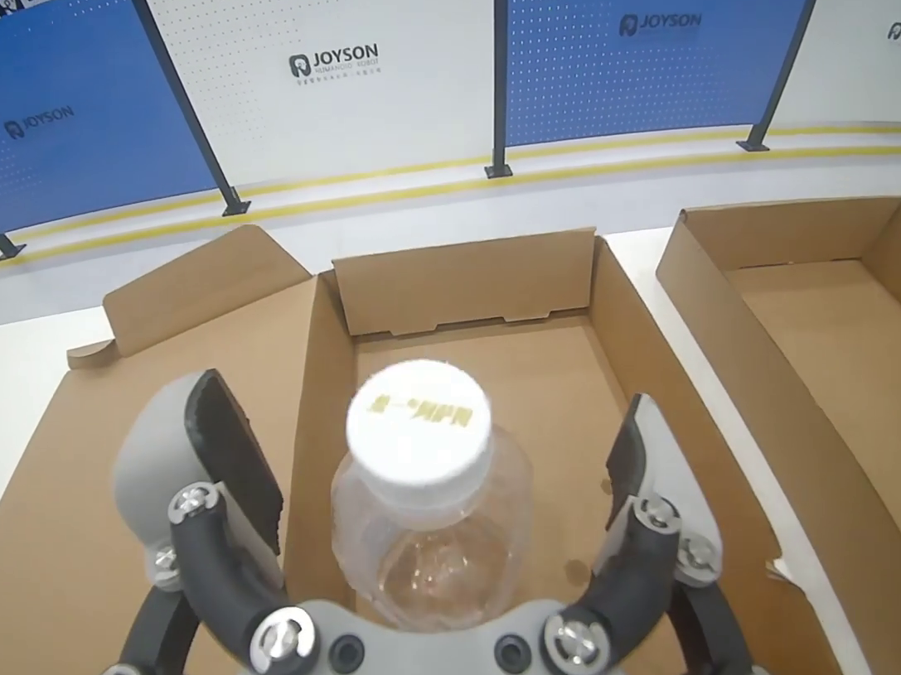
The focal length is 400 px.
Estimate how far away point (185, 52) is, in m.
1.642
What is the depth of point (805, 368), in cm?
28.5
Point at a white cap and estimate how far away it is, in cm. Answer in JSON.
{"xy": [421, 419], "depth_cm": 7.9}
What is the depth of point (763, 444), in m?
0.248
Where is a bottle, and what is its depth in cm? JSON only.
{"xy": [432, 503], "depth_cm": 7.8}
